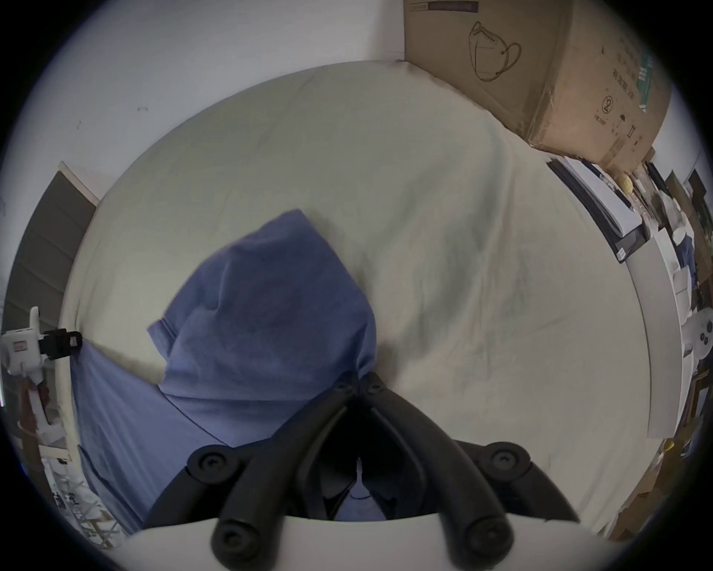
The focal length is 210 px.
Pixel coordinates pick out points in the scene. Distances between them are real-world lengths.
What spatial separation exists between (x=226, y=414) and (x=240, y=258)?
0.11 meters

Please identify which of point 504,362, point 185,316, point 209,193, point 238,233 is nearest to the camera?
point 504,362

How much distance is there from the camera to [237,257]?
13.4 centimetres

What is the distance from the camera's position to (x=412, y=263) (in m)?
0.13

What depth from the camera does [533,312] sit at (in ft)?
0.37

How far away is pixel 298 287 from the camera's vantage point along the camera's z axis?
0.13 meters

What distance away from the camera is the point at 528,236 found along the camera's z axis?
134 millimetres

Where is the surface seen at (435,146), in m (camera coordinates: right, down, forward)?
(0.083, -0.146, 0.181)

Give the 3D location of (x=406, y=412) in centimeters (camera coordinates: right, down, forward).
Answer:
(1.9, 4.7, 6.8)

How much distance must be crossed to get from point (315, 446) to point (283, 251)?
0.12 m

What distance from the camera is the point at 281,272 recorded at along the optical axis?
0.14 m

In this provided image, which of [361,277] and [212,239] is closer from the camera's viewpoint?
[361,277]

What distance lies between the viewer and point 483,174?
0.532ft

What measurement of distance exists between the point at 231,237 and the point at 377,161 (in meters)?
0.15

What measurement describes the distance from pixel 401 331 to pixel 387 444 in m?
0.07

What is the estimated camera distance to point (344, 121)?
21.4cm

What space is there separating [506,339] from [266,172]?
25.1cm

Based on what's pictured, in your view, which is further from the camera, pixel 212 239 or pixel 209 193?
pixel 209 193

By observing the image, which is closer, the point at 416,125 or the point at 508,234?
the point at 508,234

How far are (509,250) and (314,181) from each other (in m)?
0.17

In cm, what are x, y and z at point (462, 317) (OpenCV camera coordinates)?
(6.5, 1.9, 11.8)

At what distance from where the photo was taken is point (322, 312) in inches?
5.04

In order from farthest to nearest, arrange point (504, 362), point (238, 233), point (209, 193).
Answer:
point (209, 193)
point (238, 233)
point (504, 362)
